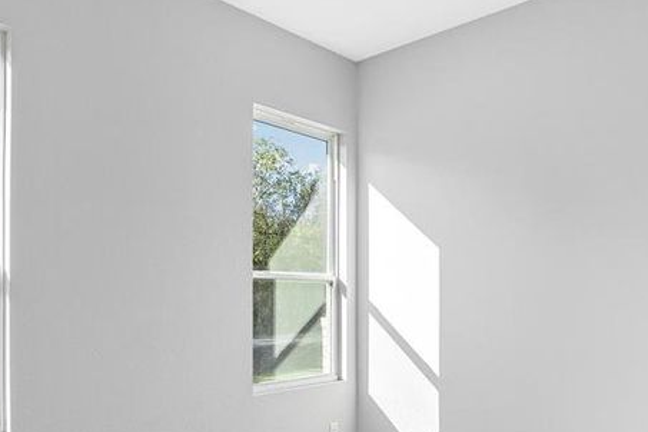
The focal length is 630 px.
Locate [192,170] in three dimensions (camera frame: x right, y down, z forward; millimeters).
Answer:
(-719, -236, 3480)

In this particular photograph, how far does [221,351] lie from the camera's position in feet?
11.6

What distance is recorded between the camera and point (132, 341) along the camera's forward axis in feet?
10.2

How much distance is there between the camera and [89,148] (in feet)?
9.90

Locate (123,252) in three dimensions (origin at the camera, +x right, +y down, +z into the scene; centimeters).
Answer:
(-99, 19, 311)

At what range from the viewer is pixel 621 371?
3.19 metres

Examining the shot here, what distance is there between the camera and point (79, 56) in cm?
303

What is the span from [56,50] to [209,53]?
3.01 ft

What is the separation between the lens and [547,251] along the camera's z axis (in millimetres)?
3526

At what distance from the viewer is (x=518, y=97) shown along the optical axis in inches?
147

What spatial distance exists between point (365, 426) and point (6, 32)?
3.20 meters

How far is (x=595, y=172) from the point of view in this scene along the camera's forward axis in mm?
3396

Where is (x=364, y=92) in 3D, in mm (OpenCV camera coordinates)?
(286, -867, 4596)

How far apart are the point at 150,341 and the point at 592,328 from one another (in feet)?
7.63

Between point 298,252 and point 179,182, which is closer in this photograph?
point 179,182

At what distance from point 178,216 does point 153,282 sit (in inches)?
15.1

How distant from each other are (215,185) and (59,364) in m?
1.29

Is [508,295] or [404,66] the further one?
[404,66]

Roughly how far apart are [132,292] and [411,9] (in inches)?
89.4

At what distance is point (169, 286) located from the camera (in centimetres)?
331

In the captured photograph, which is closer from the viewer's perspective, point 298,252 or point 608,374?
point 608,374
